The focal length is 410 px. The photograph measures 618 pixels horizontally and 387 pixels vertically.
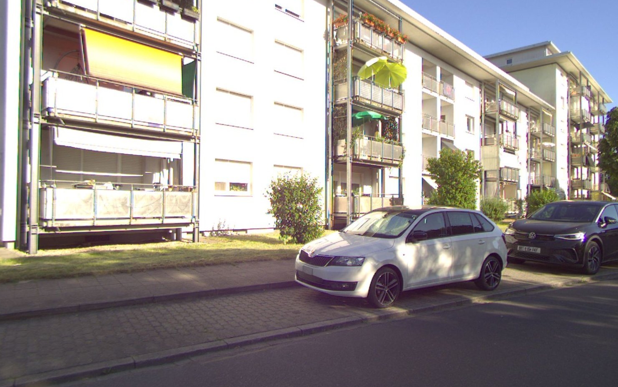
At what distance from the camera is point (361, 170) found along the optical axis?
24350mm

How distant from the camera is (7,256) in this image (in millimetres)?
8502

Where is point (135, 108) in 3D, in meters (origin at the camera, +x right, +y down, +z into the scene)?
(-5.15, -2.42, 11.78)

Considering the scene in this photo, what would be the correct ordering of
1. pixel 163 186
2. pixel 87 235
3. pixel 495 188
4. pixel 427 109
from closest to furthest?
pixel 87 235
pixel 163 186
pixel 427 109
pixel 495 188

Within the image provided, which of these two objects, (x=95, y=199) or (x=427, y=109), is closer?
(x=95, y=199)

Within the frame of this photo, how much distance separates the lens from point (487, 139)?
36.8 metres

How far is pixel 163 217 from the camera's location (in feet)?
41.1

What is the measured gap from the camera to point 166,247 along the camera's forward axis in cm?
1073

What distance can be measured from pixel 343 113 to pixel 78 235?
13.1 metres

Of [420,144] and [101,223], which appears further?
[420,144]

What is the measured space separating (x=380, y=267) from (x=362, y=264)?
0.38 meters

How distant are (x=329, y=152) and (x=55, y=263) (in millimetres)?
15077

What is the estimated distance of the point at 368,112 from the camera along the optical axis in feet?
67.4

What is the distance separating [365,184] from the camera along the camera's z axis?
81.3ft

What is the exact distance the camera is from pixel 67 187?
34.0 ft

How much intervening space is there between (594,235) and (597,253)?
405 millimetres

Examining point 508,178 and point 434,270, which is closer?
point 434,270

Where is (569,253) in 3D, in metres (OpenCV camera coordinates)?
(5.67, 1.25, 9.48)

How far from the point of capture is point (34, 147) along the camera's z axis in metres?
10.1

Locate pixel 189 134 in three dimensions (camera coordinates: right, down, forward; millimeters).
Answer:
(-4000, -1904, 13351)

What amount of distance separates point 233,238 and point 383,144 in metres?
11.4

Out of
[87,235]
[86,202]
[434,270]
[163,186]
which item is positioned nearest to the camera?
[434,270]

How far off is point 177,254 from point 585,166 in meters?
69.2
